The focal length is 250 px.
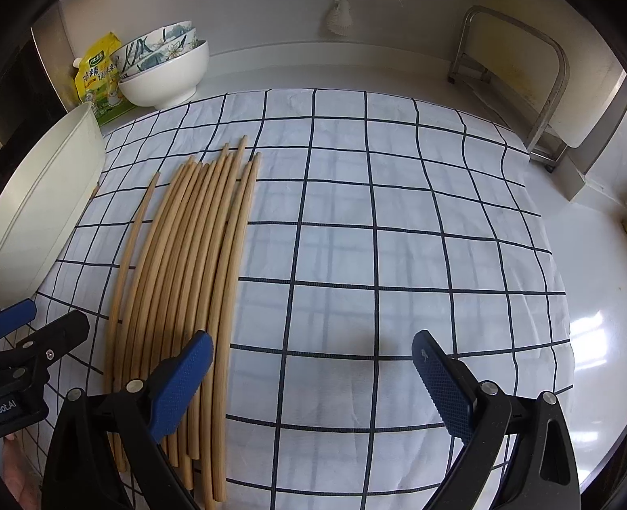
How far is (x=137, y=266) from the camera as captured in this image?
5.47 inches

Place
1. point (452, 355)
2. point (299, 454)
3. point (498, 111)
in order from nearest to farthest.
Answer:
1. point (299, 454)
2. point (452, 355)
3. point (498, 111)

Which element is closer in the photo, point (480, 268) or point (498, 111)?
point (480, 268)

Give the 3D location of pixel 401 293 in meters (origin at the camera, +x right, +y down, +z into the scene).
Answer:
(0.050, 0.021, 0.134)

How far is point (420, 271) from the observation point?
0.139 metres

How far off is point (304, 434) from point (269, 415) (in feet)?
0.066

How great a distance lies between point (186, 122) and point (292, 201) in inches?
6.63

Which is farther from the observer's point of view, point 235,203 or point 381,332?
point 235,203

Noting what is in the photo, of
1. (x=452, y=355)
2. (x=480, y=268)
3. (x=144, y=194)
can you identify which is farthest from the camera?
(x=144, y=194)

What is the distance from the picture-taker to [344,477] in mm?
87

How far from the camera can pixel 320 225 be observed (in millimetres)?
156

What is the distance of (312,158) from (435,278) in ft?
0.417

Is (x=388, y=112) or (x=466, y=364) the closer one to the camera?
(x=466, y=364)

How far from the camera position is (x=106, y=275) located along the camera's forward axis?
5.55 inches

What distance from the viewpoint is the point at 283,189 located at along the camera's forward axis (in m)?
0.171

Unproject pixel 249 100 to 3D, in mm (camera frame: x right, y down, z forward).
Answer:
(-63, -156, 207)

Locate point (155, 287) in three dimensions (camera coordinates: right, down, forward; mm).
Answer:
(-100, 19, 133)

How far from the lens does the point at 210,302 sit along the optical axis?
131 millimetres

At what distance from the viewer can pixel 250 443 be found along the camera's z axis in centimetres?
9.6

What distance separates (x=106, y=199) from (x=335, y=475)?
11.52 inches

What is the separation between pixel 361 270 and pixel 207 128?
7.99 inches

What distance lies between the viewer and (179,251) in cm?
14.6

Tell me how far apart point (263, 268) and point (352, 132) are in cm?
14.5
